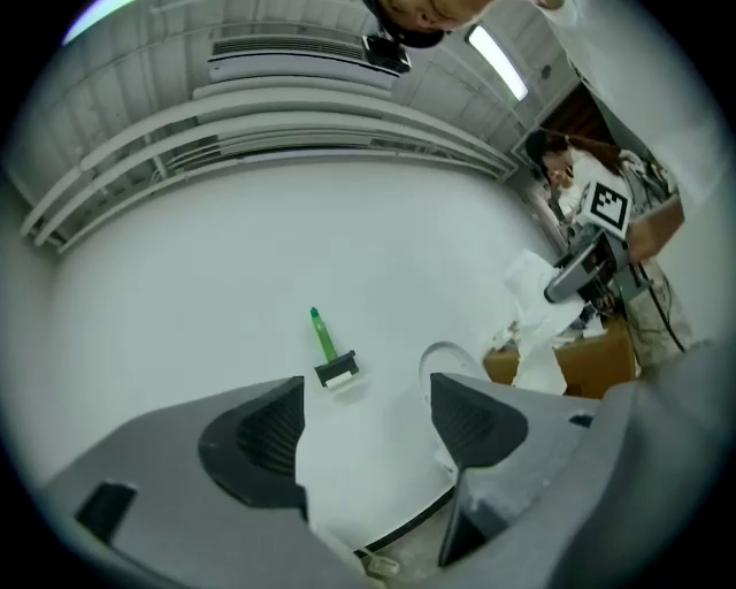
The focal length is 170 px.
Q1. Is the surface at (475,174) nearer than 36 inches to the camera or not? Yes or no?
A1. no

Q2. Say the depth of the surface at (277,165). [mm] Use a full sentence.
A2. Looking through the camera, the surface at (277,165) is about 1031 millimetres away.

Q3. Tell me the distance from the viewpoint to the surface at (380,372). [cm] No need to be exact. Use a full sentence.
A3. The camera sees the surface at (380,372) at a depth of 75 centimetres.

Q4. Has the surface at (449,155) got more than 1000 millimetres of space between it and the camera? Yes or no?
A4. yes

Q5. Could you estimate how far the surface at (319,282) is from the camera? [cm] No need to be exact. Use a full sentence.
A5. From the lens, the surface at (319,282) is about 81 centimetres away.

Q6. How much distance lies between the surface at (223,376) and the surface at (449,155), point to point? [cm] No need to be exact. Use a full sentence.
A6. The distance of the surface at (223,376) from the surface at (449,155) is about 287 centimetres.

